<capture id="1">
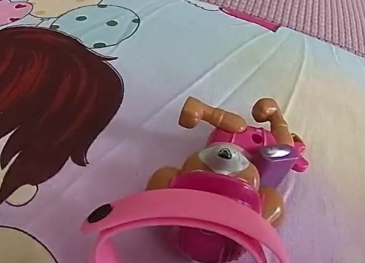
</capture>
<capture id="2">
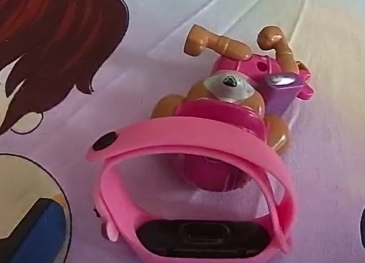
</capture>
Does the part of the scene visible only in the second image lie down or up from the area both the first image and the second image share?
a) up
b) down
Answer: b
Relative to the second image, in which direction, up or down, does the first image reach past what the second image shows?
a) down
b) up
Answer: b
